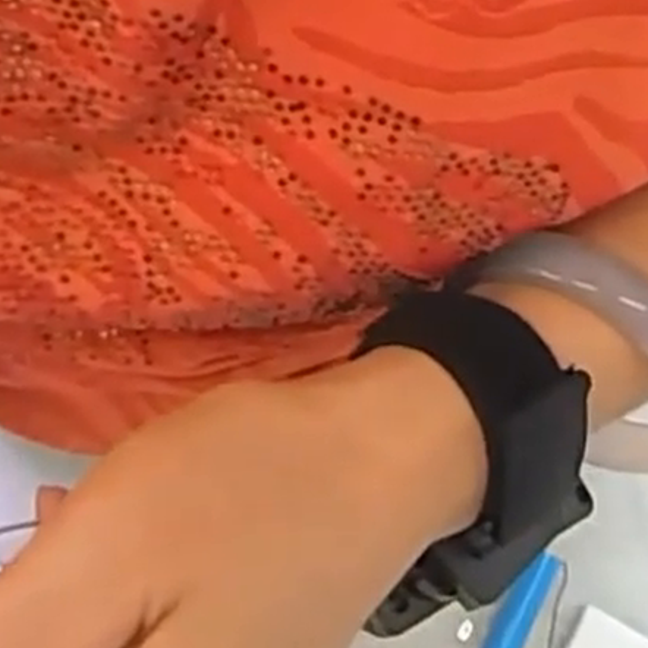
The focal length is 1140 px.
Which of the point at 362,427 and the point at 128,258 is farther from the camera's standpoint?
the point at 128,258

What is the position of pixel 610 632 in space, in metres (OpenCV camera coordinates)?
(0.114, 0.123, 0.448)

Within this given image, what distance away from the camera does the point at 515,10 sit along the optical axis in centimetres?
18.4

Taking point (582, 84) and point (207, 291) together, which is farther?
point (207, 291)

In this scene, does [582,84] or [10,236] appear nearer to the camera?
[582,84]

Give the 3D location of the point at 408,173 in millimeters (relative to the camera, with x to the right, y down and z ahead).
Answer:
(16, -29, 214)

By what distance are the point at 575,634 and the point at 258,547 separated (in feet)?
0.935

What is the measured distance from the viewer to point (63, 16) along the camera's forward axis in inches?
8.15

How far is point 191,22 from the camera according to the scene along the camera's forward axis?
203 mm

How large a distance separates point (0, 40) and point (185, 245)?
2.17 inches

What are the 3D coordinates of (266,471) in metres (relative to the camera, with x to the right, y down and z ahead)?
(-0.010, 0.026, 0.205)

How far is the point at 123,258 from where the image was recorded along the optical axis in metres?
0.247

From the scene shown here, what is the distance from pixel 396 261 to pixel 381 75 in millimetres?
45

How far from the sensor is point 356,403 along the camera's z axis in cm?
21.8

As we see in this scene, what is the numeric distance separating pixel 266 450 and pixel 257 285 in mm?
49

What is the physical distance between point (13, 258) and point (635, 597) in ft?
1.005

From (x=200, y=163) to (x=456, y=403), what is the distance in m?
0.070

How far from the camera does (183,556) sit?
19.2 cm

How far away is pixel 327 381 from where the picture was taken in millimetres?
219

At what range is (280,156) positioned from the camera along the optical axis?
22.3 cm

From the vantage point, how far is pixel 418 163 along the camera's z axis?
0.694ft
